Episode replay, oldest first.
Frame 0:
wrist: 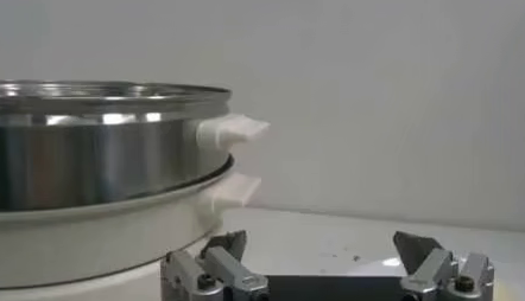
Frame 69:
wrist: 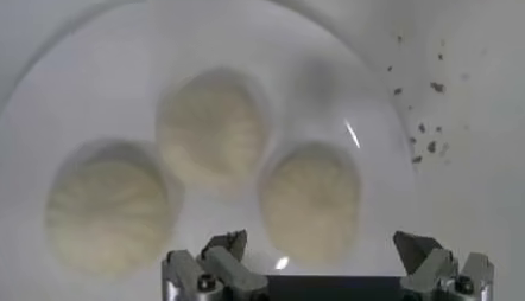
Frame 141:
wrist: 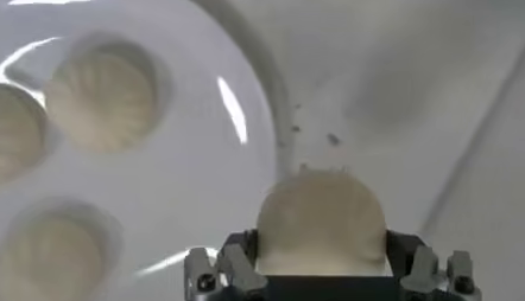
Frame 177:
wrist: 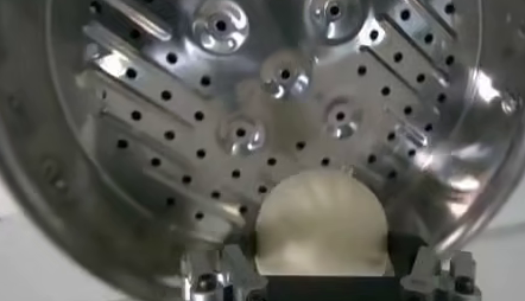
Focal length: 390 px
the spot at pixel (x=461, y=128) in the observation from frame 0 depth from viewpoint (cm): 60.0
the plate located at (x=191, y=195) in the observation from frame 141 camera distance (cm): 39.8
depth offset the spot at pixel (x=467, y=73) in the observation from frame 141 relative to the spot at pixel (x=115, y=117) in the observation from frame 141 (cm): 6.2
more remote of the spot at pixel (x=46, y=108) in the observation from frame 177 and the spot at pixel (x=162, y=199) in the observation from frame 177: spot at pixel (x=162, y=199) in the observation from frame 177
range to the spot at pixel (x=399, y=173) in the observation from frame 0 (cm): 63.7
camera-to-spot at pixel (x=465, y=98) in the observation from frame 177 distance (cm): 27.4
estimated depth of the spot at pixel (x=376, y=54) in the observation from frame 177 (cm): 26.0
